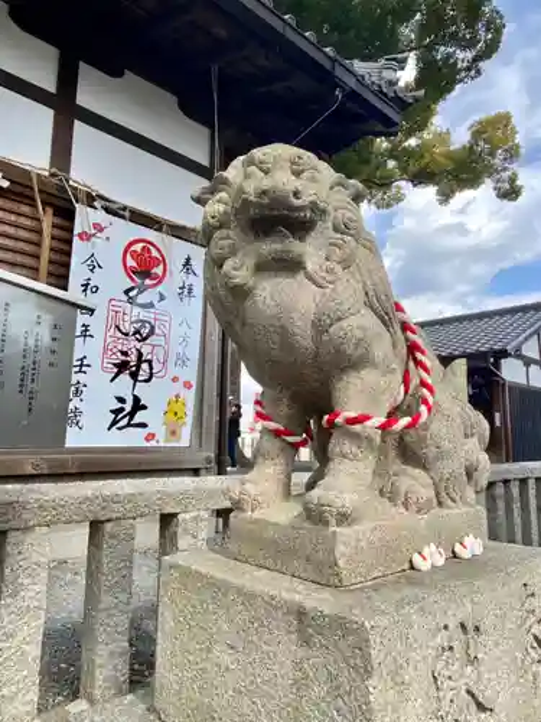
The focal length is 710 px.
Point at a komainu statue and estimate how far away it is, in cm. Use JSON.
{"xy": [329, 347], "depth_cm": 156.9}
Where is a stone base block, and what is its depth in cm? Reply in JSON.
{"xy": [344, 545], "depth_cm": 146.7}
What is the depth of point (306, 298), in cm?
155.8
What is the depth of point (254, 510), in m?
1.661
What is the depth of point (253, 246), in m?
1.599
